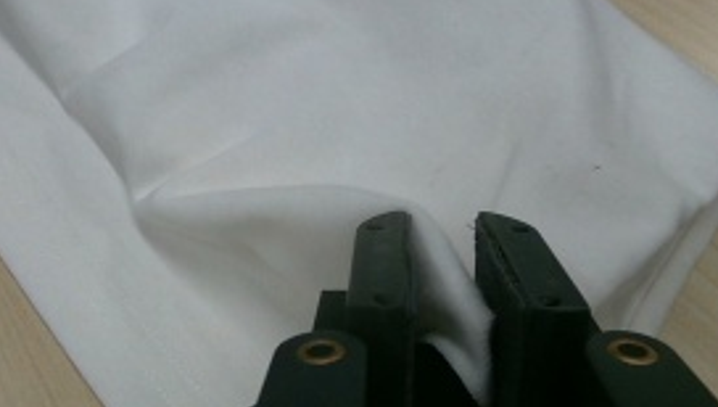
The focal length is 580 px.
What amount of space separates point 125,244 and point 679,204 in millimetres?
156

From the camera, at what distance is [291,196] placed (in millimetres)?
153

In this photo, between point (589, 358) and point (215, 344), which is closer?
point (589, 358)

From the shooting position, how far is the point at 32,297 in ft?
0.52

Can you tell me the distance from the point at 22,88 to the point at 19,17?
3.4 centimetres

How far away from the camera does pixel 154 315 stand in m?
0.15

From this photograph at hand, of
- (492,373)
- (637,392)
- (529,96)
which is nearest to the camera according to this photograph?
(637,392)

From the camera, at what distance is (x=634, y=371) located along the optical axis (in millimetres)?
64

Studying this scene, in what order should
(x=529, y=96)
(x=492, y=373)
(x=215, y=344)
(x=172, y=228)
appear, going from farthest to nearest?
(x=529, y=96)
(x=172, y=228)
(x=215, y=344)
(x=492, y=373)

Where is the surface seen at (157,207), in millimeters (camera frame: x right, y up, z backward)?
(-57, -1, -165)

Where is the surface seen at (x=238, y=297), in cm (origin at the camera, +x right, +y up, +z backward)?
(-3.0, -2.4, -14.6)

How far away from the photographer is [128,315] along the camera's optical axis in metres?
0.15

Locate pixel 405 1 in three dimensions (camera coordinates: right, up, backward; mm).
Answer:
(16, 71, -203)

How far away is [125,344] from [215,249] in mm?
33

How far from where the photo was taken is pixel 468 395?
85 mm

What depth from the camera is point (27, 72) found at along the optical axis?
19.8 centimetres

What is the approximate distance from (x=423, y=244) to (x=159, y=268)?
0.262ft

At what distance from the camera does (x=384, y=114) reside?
0.590 ft

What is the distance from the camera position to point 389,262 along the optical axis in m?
0.09

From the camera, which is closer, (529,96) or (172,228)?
(172,228)

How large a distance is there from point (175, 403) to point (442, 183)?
0.300ft

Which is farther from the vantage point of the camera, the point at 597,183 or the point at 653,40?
the point at 653,40

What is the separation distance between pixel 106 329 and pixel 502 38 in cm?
15.2
